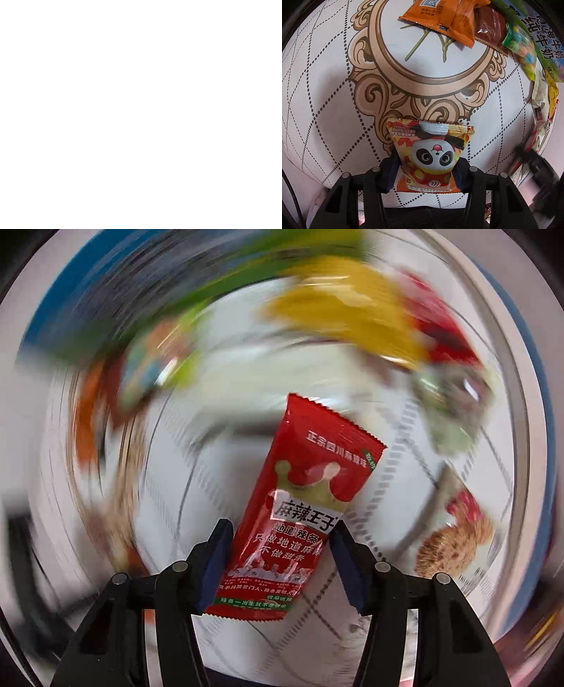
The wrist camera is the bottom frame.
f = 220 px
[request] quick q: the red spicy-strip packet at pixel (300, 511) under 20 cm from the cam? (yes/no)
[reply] Yes.
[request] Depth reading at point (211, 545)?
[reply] That's 8.7 cm.
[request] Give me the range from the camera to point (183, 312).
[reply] Looks like 12.7 cm.
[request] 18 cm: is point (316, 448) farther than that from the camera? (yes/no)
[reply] No.
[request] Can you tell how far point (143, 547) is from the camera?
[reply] 15.8 cm.
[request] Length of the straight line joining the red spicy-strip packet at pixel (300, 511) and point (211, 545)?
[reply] 4.1 cm or so.
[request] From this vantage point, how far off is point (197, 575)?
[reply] About 6.9 cm from the camera.
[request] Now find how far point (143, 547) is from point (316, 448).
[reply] It's about 17.4 cm.
